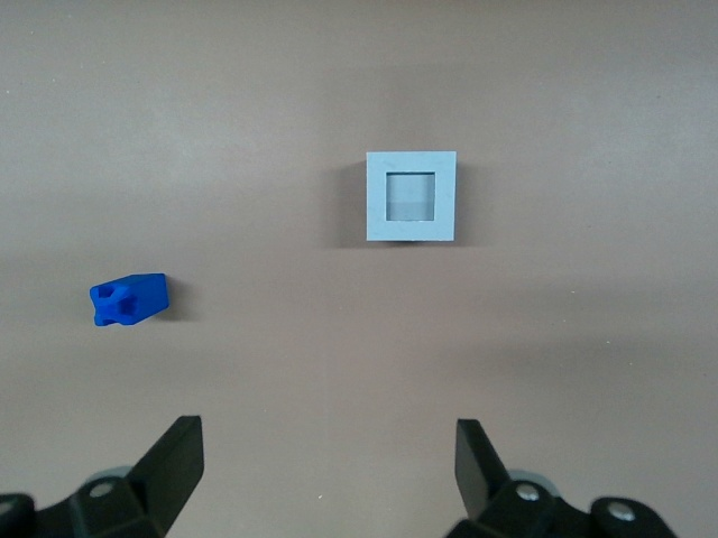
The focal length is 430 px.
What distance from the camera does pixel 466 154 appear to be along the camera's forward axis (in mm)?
511

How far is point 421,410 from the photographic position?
0.564 m

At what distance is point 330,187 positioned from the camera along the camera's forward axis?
525 mm

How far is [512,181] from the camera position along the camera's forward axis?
0.513 meters

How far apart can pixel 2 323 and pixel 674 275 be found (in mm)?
865

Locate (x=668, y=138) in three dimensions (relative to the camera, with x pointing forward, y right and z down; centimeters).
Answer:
(49.6, 35.2, -15.2)

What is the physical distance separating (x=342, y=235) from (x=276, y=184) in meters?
0.102

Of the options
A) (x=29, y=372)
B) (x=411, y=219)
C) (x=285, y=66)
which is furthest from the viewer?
(x=29, y=372)

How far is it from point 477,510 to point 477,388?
1.526 feet

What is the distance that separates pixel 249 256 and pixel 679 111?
0.534 metres

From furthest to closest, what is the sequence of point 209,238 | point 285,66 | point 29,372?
point 29,372 > point 209,238 > point 285,66

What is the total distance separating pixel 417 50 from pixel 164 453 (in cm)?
49.7

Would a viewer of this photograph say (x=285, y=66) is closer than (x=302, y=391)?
Yes

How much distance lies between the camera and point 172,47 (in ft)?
1.667

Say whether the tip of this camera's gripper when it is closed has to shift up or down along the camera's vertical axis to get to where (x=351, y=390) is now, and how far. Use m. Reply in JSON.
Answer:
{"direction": "down", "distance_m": 0.105}

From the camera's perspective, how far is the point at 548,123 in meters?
0.501

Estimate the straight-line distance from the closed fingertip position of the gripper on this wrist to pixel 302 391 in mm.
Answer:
433

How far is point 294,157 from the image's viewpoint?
1.711ft

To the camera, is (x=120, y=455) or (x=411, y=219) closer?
(x=411, y=219)

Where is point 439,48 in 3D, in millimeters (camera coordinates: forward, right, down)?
(494, 86, -255)

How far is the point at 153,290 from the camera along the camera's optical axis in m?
0.523

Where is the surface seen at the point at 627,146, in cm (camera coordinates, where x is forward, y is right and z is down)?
(50.0, 30.7, -14.4)

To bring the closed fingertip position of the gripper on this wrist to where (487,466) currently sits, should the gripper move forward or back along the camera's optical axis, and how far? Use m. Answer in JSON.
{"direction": "back", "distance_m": 0.046}

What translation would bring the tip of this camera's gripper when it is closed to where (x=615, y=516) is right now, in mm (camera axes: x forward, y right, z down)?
(-68, 61, -3)

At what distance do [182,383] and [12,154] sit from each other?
36.0 cm

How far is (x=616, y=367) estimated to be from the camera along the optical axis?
0.541 m
